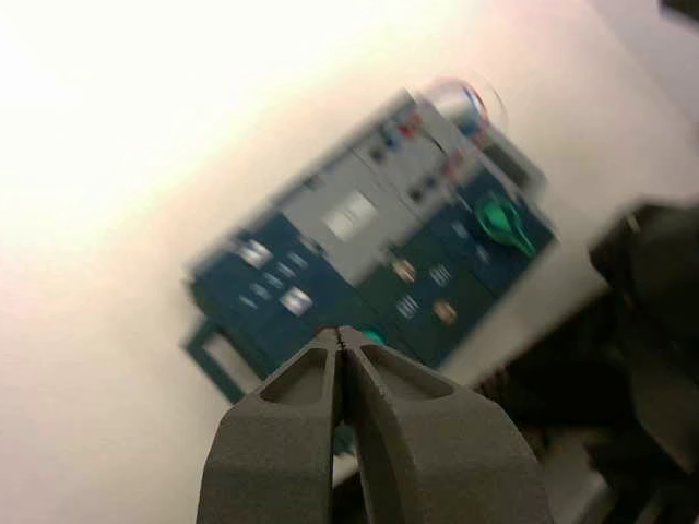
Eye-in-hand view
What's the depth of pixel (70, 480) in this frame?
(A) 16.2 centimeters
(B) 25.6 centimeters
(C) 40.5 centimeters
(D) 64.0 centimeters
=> (C) 40.5 centimeters
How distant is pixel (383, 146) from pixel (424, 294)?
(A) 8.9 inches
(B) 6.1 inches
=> (B) 6.1 inches
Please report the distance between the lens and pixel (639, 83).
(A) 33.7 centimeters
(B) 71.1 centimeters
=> (B) 71.1 centimeters
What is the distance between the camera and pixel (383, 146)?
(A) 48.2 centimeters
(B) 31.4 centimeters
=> (A) 48.2 centimeters
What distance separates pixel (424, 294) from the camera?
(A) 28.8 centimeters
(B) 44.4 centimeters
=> (B) 44.4 centimeters
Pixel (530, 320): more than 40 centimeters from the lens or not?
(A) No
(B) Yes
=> (B) Yes
